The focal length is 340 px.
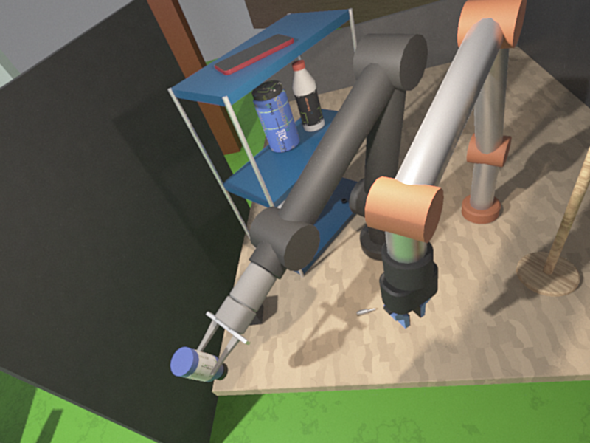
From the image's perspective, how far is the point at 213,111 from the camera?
8.499ft

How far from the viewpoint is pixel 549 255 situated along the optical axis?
2.201 feet

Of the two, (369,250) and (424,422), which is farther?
(424,422)

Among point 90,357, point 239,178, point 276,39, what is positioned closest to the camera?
point 276,39

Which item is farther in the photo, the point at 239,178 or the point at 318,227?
the point at 318,227

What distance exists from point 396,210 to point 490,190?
21.09 inches

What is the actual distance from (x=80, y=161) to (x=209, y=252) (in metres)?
0.73

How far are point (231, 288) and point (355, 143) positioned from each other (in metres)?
1.30

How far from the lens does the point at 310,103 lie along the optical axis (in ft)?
2.71

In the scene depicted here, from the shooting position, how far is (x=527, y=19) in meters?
1.30

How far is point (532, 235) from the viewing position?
31.07 inches

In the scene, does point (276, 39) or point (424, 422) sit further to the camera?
point (424, 422)

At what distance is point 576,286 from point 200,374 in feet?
2.39

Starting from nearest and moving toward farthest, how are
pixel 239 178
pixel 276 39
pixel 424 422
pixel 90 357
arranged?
pixel 276 39 → pixel 239 178 → pixel 90 357 → pixel 424 422

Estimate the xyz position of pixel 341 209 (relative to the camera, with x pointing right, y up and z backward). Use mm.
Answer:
(137, 36, -998)

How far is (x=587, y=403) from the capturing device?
3.614 ft

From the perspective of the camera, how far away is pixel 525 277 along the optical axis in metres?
0.71

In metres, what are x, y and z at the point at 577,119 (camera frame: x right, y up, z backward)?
(0.842, 0.303, -1.016)

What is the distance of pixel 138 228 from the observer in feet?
3.68

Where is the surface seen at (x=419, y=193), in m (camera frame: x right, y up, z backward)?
(0.138, 0.031, -0.377)

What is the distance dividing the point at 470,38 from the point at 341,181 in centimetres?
64.3

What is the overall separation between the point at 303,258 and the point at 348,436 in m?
0.93

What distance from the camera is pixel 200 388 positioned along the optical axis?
1.33 meters
